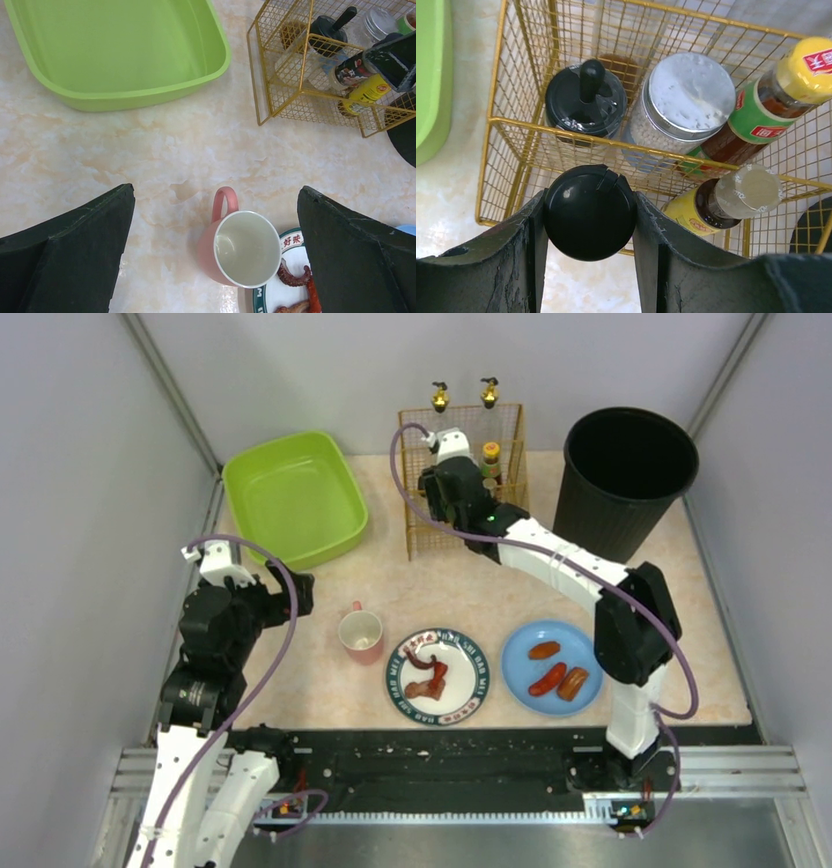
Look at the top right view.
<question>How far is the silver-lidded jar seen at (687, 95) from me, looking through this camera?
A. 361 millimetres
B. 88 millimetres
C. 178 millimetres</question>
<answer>C</answer>
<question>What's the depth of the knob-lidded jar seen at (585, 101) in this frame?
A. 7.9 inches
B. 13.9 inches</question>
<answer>A</answer>
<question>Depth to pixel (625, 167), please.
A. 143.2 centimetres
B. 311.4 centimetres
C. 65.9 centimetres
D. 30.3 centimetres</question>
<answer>D</answer>
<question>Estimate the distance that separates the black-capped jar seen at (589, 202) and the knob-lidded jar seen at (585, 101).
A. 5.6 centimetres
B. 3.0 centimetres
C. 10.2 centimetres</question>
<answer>C</answer>
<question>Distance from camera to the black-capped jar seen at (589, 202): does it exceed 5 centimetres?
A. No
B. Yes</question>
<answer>B</answer>
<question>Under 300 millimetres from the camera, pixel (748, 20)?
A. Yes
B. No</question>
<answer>A</answer>
